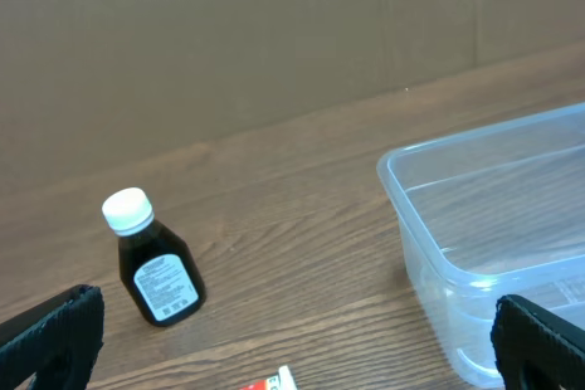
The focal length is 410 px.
Q: In image coordinates, is the white cap near (126, 206) located right or left of the container near (529, 220)?
A: left
Q: Is the white cap near (126, 206) too wide to fit between gripper fingers that open to 0.04 metres? True or false?
A: false
